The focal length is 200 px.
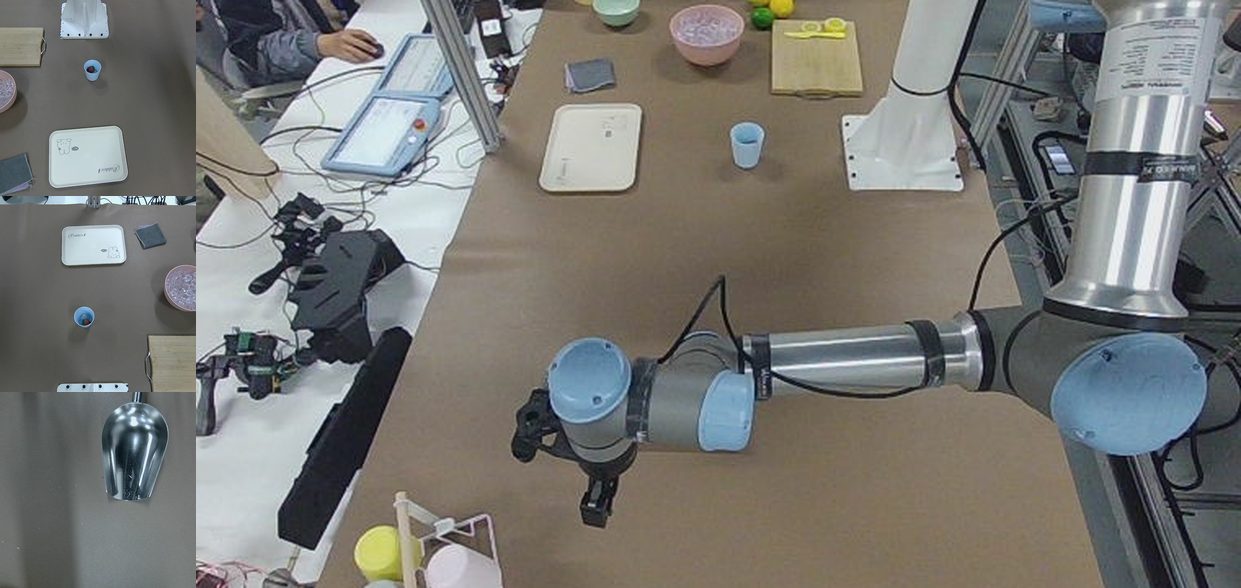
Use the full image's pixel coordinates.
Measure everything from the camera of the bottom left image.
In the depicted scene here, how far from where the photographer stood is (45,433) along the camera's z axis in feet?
1.10

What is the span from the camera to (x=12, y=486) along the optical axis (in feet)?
1.13

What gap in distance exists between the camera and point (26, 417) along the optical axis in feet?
1.11

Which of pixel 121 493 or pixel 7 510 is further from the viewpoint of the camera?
pixel 7 510

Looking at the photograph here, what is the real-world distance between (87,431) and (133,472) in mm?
101

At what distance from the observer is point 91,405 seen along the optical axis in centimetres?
32.9

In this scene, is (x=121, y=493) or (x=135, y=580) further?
(x=135, y=580)

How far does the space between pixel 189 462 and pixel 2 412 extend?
0.31 metres

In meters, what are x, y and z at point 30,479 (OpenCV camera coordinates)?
(-0.109, -0.017, 0.343)

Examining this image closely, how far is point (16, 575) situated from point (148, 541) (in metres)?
0.23

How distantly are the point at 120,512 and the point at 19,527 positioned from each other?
0.553 ft

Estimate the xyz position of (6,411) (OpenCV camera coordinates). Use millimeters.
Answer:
(-145, -126, 338)

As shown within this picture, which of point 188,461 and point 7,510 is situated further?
point 7,510

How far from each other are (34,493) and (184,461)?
251 mm

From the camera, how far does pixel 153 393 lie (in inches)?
12.66

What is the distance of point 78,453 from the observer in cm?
33.5

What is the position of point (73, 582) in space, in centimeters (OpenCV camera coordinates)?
(-4.1, 15.6, 35.0)

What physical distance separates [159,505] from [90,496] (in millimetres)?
115

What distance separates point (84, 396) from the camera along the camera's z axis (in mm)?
329

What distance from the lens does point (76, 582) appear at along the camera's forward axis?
0.35 metres

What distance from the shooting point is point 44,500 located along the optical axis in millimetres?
344
